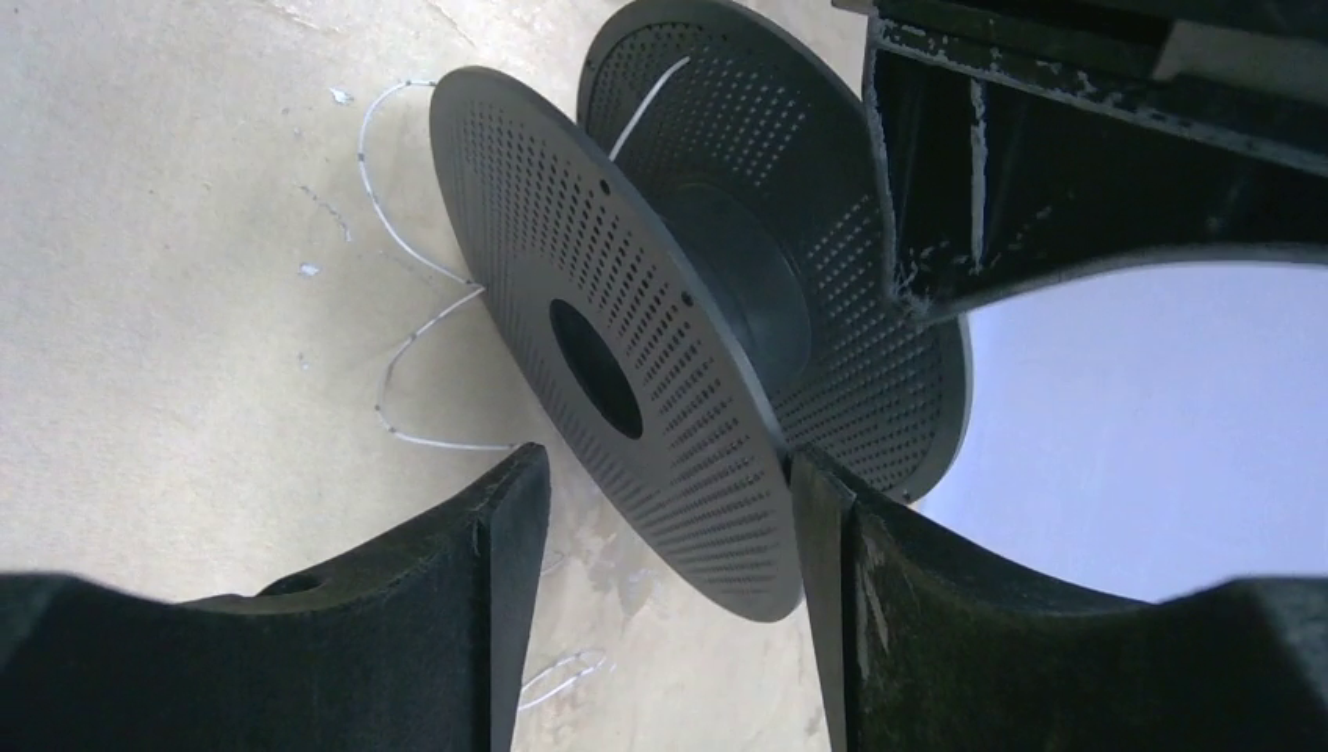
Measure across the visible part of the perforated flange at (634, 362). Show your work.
Actual span ≈ 17.1 cm
Endpoints: (458, 72), (787, 613)
Span in pixels = sqrt((787 - 458)^2 + (613 - 72)^2) = 633 px
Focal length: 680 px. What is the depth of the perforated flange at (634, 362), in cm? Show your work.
Depth = focal length * actual span / span in pixels = 680 * 17.1 / 633 = 18.4 cm
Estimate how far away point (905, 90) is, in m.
0.131
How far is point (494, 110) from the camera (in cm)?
17.0
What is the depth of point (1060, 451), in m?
0.523
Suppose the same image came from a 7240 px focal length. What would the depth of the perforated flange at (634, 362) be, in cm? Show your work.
Depth = focal length * actual span / span in pixels = 7240 * 17.1 / 633 = 195.6 cm
